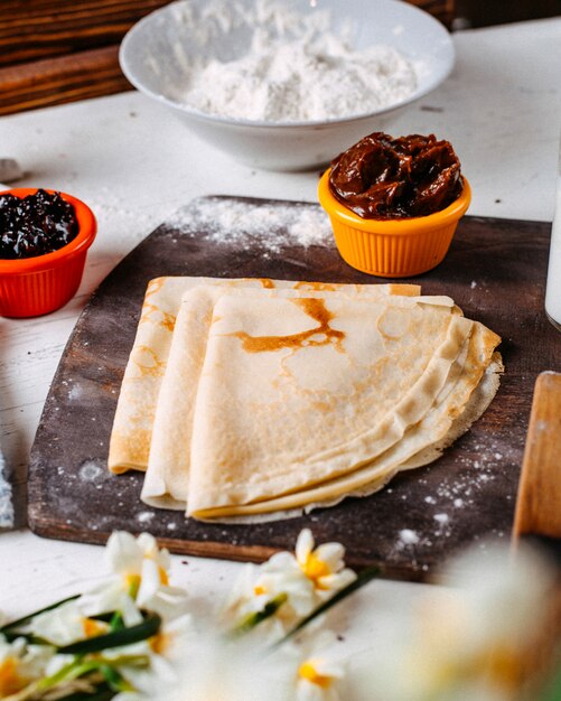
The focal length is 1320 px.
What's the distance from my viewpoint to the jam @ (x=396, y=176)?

It's 74.2 cm away.

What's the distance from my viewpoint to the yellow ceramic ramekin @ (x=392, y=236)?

It's 74.8 cm away.

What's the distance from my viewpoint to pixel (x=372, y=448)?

It's 64.2 cm away.

